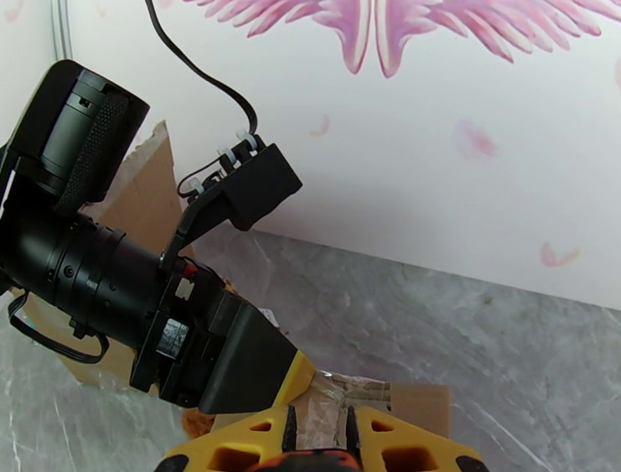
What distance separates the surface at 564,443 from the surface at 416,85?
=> Approx. 45 cm.
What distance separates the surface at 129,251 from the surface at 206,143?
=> Approx. 39 cm.
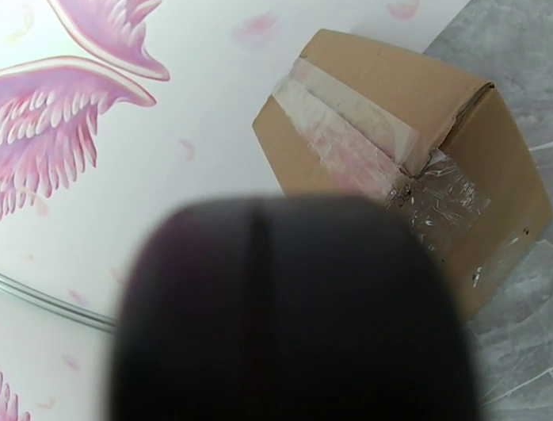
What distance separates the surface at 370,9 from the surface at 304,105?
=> Approx. 23 cm.
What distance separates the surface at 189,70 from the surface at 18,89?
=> Approx. 28 cm.
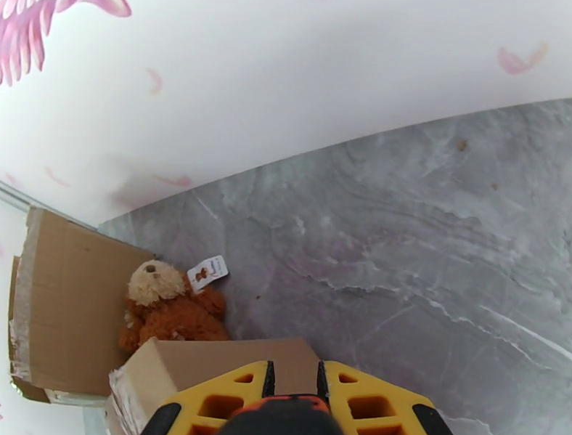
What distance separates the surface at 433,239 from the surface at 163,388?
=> Approx. 25 cm.
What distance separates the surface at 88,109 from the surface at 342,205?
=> Approx. 33 cm.
